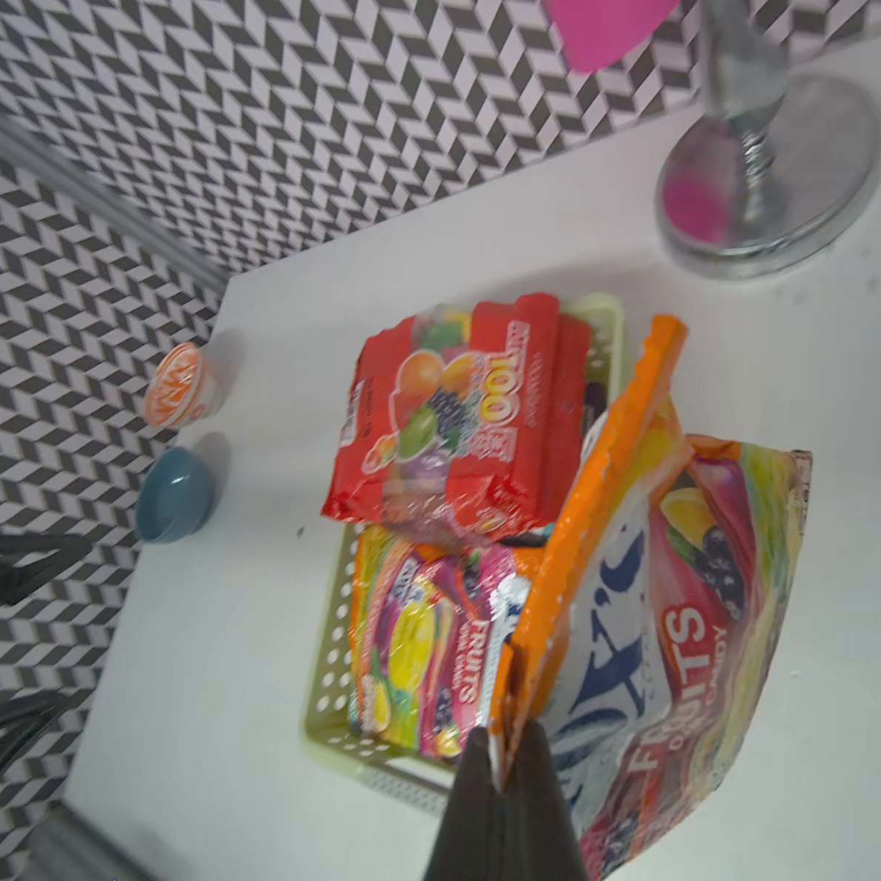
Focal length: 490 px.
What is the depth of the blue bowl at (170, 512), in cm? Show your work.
Actual size ≈ 11.2 cm
Opposite edges: (175, 447), (175, 539)
Apparent size = 539 - 447 = 92 px
Distance from the camera = focal length · actual size / apparent size = 490 · 11.2 / 92 = 59.7 cm
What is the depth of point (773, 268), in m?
0.34
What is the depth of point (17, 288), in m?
0.60
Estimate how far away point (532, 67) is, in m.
0.43
